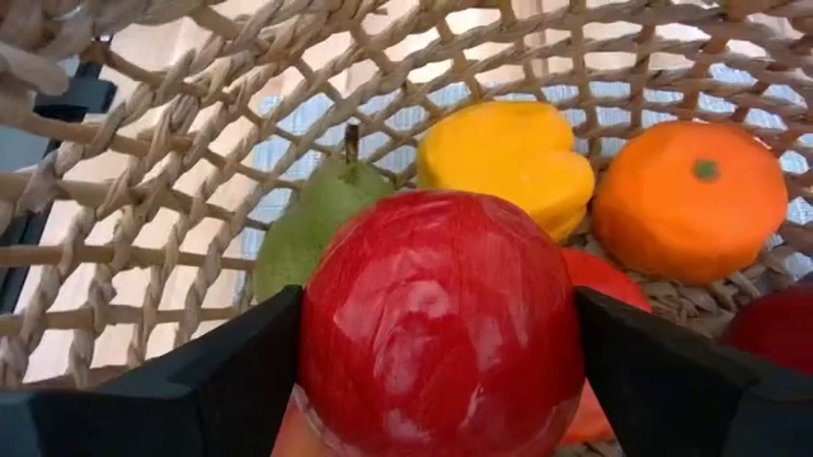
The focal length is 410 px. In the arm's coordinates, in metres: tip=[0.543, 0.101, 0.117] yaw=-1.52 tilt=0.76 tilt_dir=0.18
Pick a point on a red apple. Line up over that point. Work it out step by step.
Red apple: at (437, 317)
Spot straight below the gripper: (443, 301)
Gap right in the picture ~ 0.000 m
Gap up in the picture ~ -0.009 m
Picture right, in the arm's axes = (cos(yaw), sin(yaw)) = (cos(-1.52), sin(-1.52)) = (0.051, -0.999)
Picture up, in the arm's axes = (-sin(yaw), cos(yaw)) = (0.999, 0.051)
Move = gap right * picture right + gap up * picture up = 0.000 * (0.051, -0.999) + (-0.009) * (0.999, 0.051) = (-0.009, 0.000) m
Target = tip + move = (0.543, 0.101) + (-0.009, 0.000) = (0.534, 0.101) m
Length of the move = sqrt((-0.009)**2 + 0.000**2) = 0.009 m
Lined up already (within 0.02 m)? 0.009 < 0.02, so yes
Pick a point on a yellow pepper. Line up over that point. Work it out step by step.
Yellow pepper: at (508, 152)
Spot straight below the gripper: (443, 301)
Gap right in the picture ~ 0.029 m
Gap up in the picture ~ 0.073 m
Picture right, in the arm's axes = (cos(yaw), sin(yaw)) = (cos(-1.52), sin(-1.52)) = (0.051, -0.999)
Picture up, in the arm's axes = (-sin(yaw), cos(yaw)) = (0.999, 0.051)
Move = gap right * picture right + gap up * picture up = 0.029 * (0.051, -0.999) + 0.073 * (0.999, 0.051) = (0.074, -0.025) m
Target = tip + move = (0.543, 0.101) + (0.074, -0.025) = (0.617, 0.076) m
Length of the move = sqrt(0.074**2 + (-0.025)**2) = 0.078 m
Lined up already (within 0.02 m)? 0.078 >= 0.02, so no
